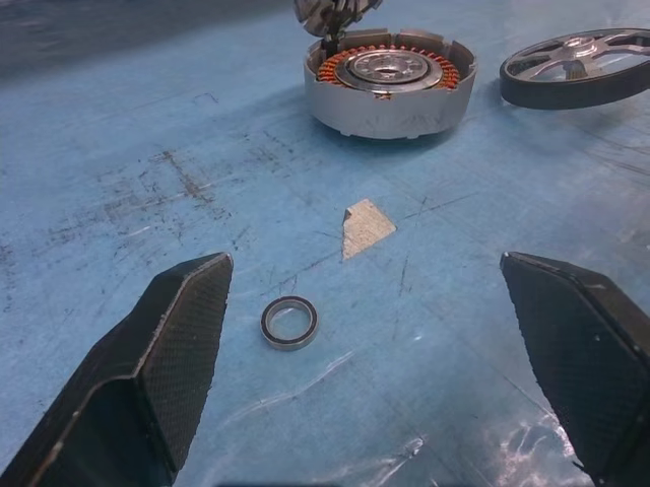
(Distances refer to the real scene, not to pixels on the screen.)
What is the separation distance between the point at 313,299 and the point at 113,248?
9.2 cm

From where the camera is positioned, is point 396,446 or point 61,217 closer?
point 396,446

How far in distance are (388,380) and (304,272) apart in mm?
54

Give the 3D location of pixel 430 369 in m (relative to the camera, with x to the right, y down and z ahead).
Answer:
(0.034, 0.040, 0.128)

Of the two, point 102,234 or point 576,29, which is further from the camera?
point 576,29

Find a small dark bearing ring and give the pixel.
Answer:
[288, 323]

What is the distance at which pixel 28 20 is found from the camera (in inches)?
15.51

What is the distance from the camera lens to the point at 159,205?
191 mm

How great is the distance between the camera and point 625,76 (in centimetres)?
19.9

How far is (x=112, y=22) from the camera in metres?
0.384

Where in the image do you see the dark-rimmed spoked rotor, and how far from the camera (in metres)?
(579, 66), 0.221 metres

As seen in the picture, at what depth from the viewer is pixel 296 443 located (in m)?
0.114

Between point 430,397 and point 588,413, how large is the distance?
5.5 cm

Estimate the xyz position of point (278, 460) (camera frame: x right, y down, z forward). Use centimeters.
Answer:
(-1.3, 6.0, 11.1)

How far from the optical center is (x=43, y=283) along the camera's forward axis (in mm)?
159

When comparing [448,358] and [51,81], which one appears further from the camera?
[51,81]

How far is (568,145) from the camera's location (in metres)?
0.214

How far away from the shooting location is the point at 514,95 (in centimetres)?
23.5

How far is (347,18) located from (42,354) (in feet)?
0.752
